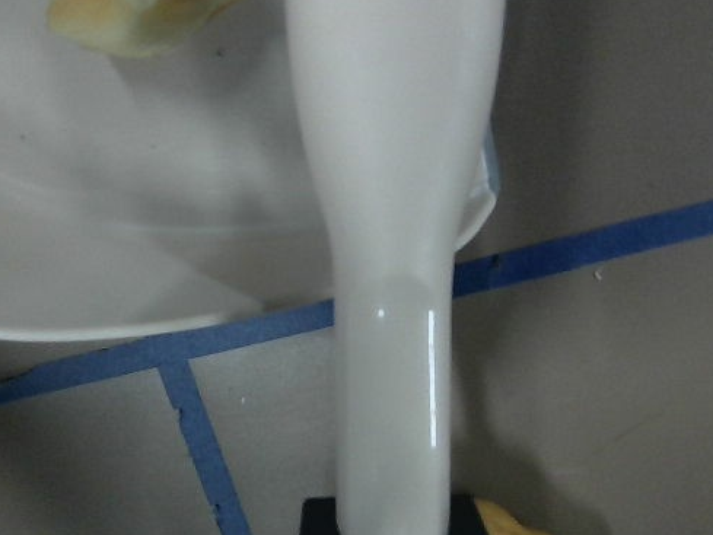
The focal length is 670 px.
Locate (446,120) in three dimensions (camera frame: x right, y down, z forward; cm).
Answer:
(1.6, -2.6, 12.2)

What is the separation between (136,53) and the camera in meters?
0.150

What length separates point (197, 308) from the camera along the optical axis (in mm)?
158

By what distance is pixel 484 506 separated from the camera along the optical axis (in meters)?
0.208

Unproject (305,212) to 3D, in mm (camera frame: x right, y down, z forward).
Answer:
(-14, -15, 184)

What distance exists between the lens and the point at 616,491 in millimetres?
214

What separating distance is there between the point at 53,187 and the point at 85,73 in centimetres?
3.2

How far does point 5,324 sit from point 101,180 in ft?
0.176

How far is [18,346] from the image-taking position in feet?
0.652

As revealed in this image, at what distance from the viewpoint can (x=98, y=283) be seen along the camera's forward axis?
16.2 centimetres

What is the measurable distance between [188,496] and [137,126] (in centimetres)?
11.7

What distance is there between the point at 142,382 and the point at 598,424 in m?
0.139

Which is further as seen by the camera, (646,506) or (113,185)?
(646,506)

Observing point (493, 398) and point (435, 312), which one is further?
point (493, 398)

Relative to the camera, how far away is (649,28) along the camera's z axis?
17.0 cm

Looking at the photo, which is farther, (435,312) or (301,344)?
(301,344)

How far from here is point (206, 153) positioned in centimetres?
17.9

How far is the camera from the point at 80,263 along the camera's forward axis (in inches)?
6.66

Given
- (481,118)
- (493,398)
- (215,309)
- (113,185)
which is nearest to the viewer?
(481,118)

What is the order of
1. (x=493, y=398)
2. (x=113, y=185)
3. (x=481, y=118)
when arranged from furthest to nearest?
(x=493, y=398) → (x=113, y=185) → (x=481, y=118)

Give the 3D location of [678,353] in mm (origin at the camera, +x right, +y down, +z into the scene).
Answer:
(94, 25, 198)

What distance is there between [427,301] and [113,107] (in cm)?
10.2
